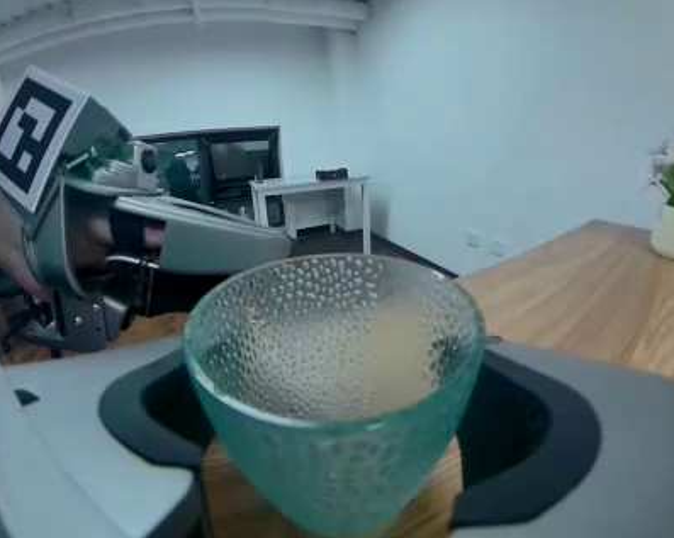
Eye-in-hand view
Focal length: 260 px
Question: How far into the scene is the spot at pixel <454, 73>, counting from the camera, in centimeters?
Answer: 115.6 centimeters.

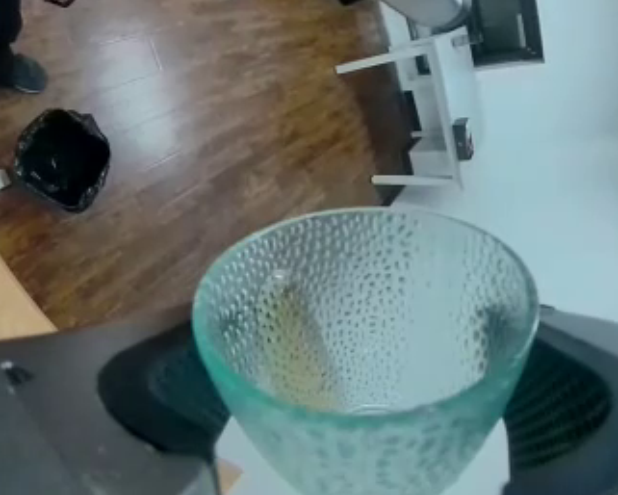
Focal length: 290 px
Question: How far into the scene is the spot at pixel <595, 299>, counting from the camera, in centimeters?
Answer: 98.8 centimeters.

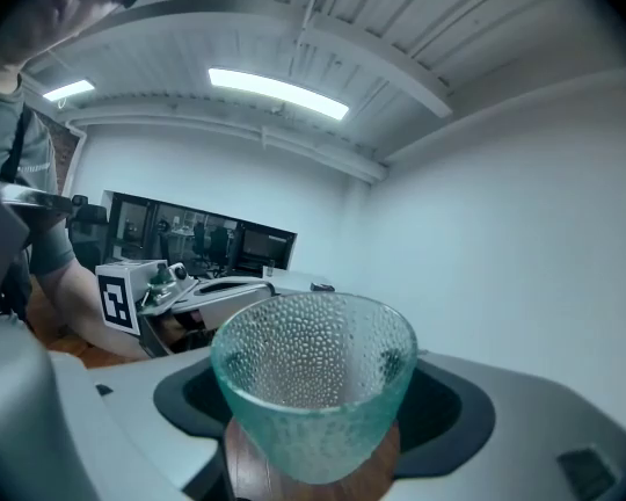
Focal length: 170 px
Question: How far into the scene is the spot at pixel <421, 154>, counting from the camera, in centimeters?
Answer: 152.0 centimeters.

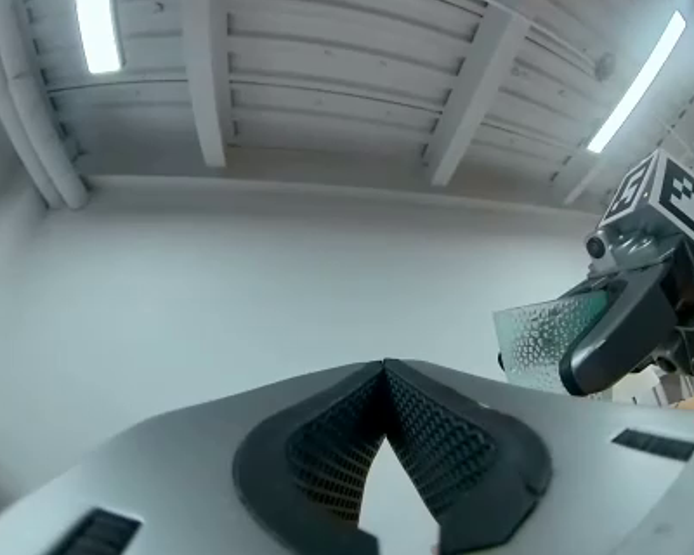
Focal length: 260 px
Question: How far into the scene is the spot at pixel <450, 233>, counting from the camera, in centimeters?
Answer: 176.6 centimeters.

